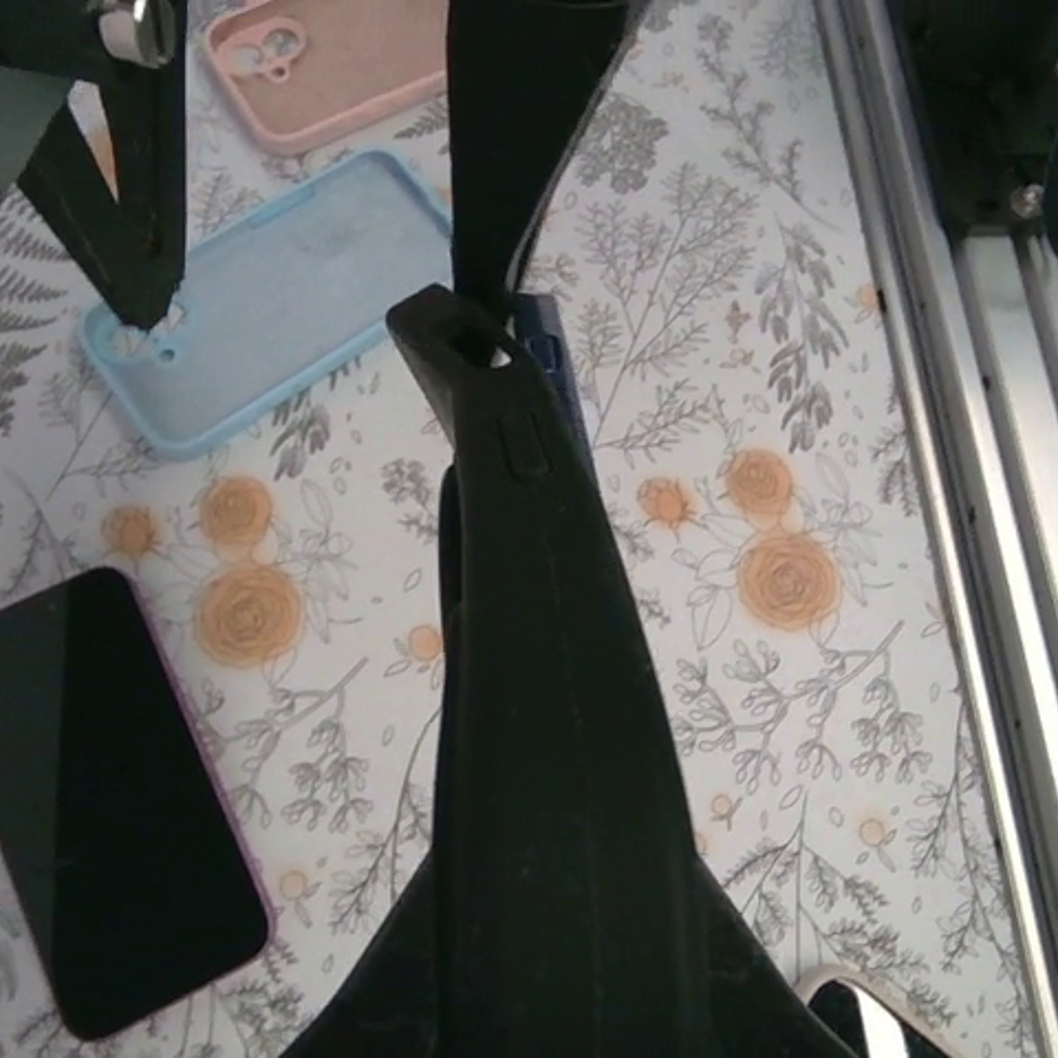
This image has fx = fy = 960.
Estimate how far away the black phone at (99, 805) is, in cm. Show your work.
Actual size ≈ 14.4 cm
Opposite edges: (16, 603), (178, 996)
Apparent size = √((178 − 16)² + (996 − 603)²) = 425 px
Distance = focal length × actual size ÷ apparent size = 960 × 14.4 ÷ 425 = 32.5 cm
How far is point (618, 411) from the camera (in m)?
0.39
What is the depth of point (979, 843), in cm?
34.1
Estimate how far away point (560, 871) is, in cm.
6.6
